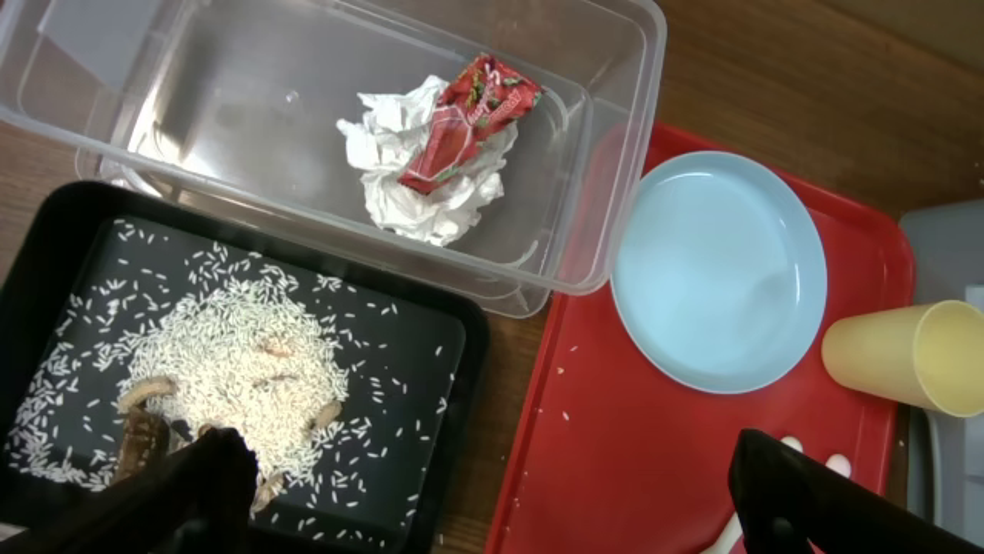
### Side offset from my fingertips to the plate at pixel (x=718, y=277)? Roughly is fine. Tell me briefly.
That's 18 centimeters to the right.

### Fingertips: closer than 50 centimeters to the red wrapper? True or false?
true

### In the direction the gripper is pointing, how far off is the plate? Roughly is fine. Tell me briefly.
Roughly 28 centimeters ahead of the tips.

